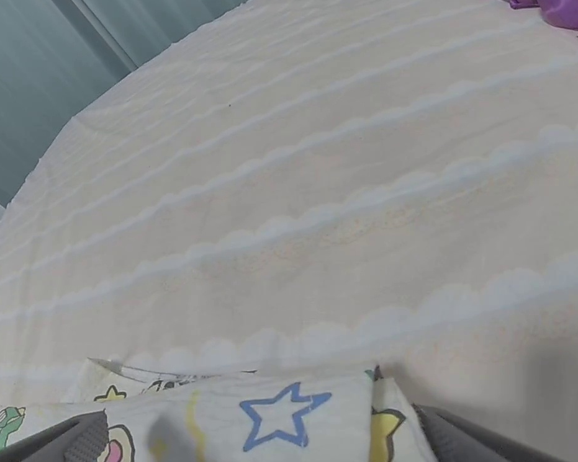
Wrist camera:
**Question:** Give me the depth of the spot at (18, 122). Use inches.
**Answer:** It's 53.3 inches away.

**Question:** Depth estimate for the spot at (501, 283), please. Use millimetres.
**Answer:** About 124 millimetres.

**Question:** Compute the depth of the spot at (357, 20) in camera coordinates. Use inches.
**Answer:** 14.8 inches.

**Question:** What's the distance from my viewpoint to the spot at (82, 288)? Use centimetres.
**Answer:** The spot at (82, 288) sits about 26.2 centimetres away.

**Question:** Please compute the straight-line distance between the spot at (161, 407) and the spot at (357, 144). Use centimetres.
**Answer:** Straight line: 19.4 centimetres.

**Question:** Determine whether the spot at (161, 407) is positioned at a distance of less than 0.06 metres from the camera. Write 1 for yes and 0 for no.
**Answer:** 0

